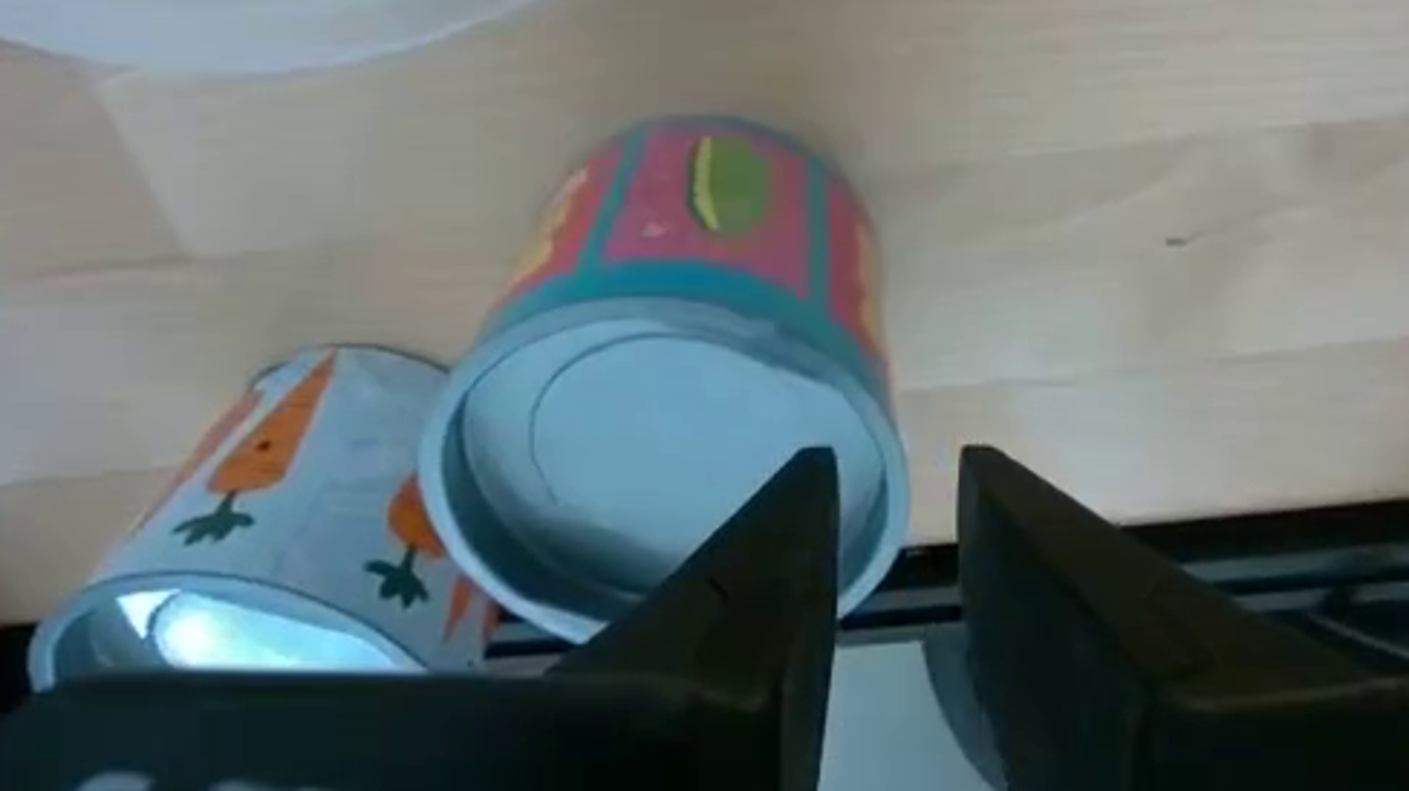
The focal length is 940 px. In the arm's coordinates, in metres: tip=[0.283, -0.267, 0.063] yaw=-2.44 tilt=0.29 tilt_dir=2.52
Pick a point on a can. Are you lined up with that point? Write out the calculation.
Can: pixel (677, 356)
Spot straight below the gripper: (872, 385)
Offset right in the image ≈ -0.025 m
Offset up in the image ≈ 0.004 m
Image right, in the arm's axes = (cos(yaw), sin(yaw)) = (cos(-2.44), sin(-2.44)) = (-0.764, -0.645)
Image up, in the arm's axes = (-sin(yaw), cos(yaw)) = (0.645, -0.764)
Move = offset right · image right + offset up · image up = -0.025 · (-0.764, -0.645) + 0.004 · (0.645, -0.764) = (0.022, 0.013) m
Target = tip + move = (0.283, -0.267) + (0.022, 0.013) = (0.305, -0.254) m
Distance to move = √(0.022² + 0.013²) = 0.026 m
Lined up (within 0.02 m)? 0.026 ≥ 0.02, so no
